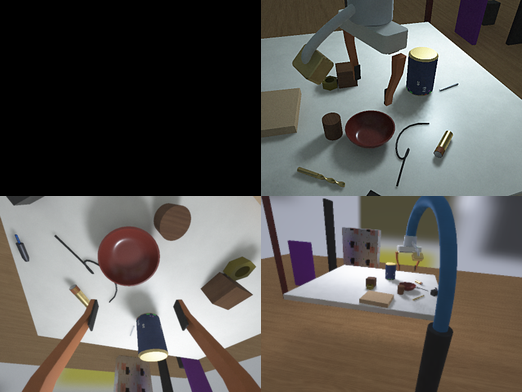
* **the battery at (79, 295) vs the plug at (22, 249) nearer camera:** The plug
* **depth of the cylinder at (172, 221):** 13 centimeters
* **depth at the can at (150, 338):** 26 centimeters
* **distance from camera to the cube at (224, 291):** 21 centimeters
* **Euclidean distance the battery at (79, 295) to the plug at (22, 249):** 12 centimeters
